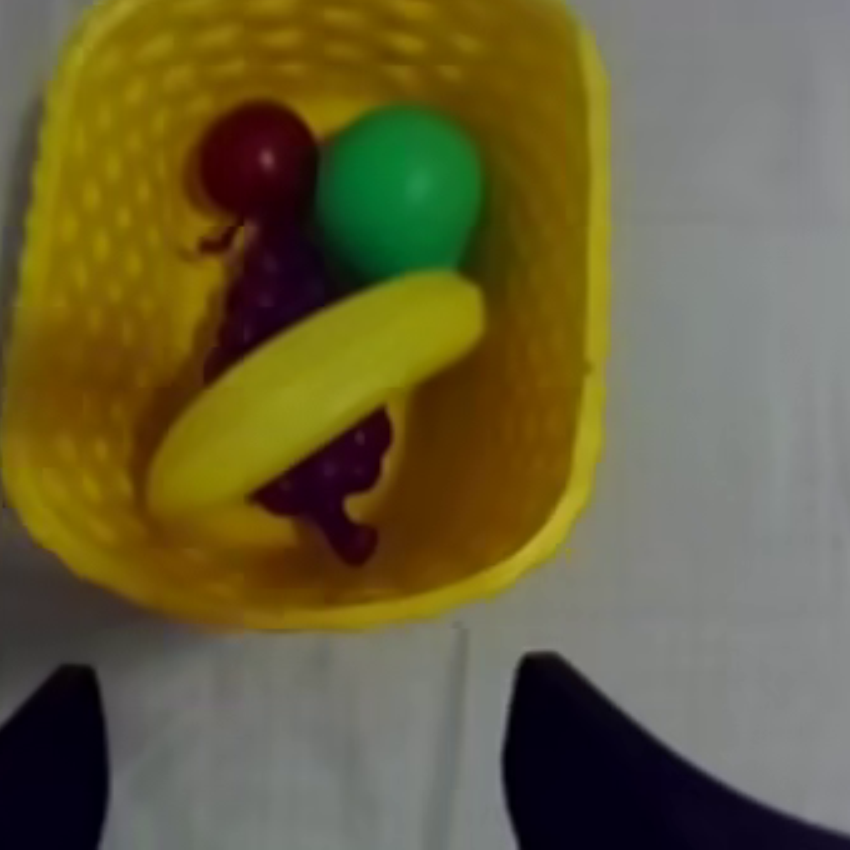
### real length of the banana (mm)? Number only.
132

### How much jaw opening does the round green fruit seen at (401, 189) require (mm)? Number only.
61

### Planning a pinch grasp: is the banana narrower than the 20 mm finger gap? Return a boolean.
false

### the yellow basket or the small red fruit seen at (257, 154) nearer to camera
yellow basket

